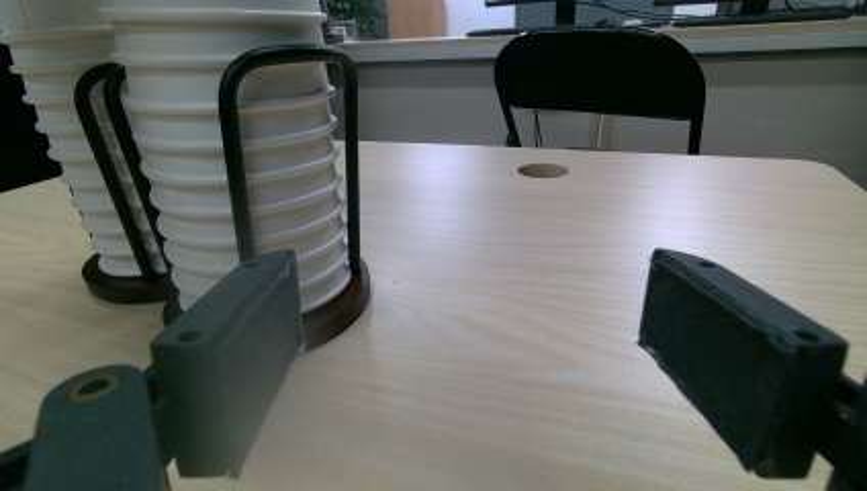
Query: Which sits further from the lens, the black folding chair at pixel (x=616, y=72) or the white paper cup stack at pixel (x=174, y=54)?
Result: The black folding chair
